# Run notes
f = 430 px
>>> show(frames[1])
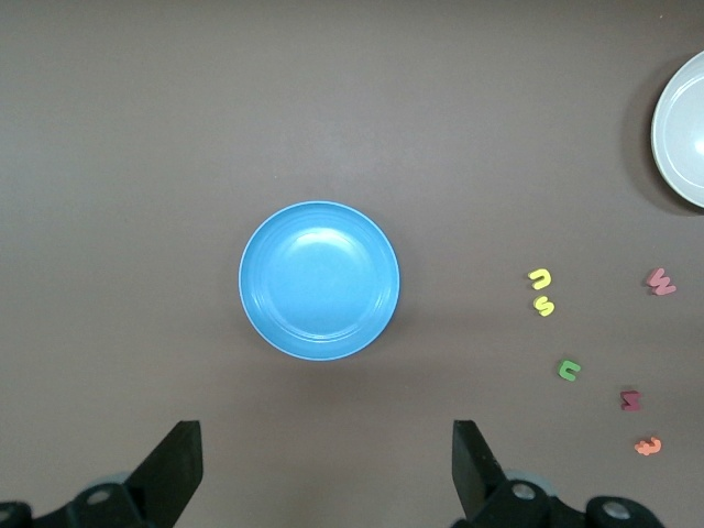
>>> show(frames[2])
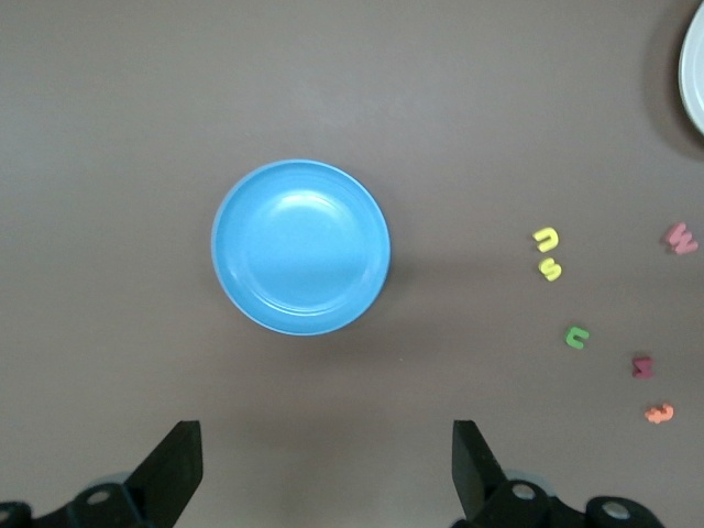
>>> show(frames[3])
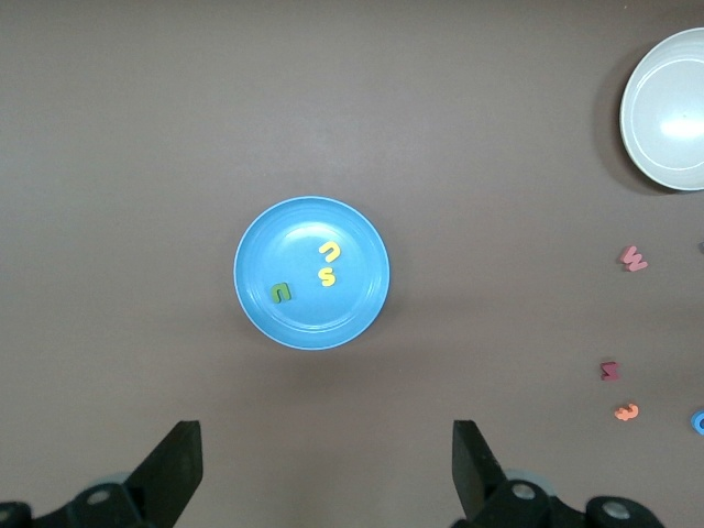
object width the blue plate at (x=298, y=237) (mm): 199
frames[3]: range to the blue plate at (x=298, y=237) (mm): 556
